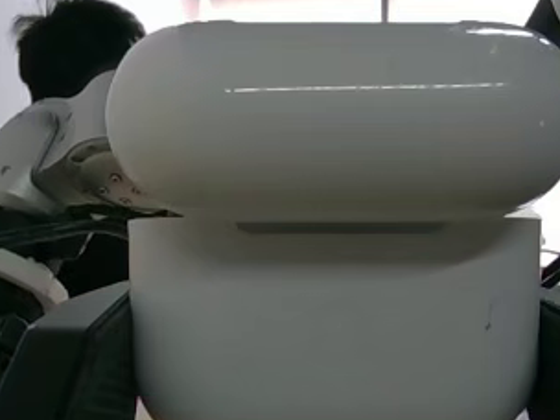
Checking: how far is the surface at (4, 151) from my camera right now? Tell me briefly.
13.5 in from the camera.
Does the gap between the lens and the surface at (194, 100) exceed 6 in? (yes/no)
No.
Depth reading at the surface at (209, 218)? Tell me briefly.
Depth: 3.2 in.
How far off is the surface at (481, 310) from whoever took this picture? Tell me briefly.
Roughly 3.3 in.
From this vantage point, how far off is the surface at (396, 80)? Tell me briefly.
The camera is 2.9 in from the surface at (396, 80).
Measure the surface at (4, 151) to the surface at (194, 100), straight line. Tell me briefly.
About 11.6 in, straight-line.
Depth estimate for the surface at (240, 279), please. Tell me briefly.
It's 3.3 in away.
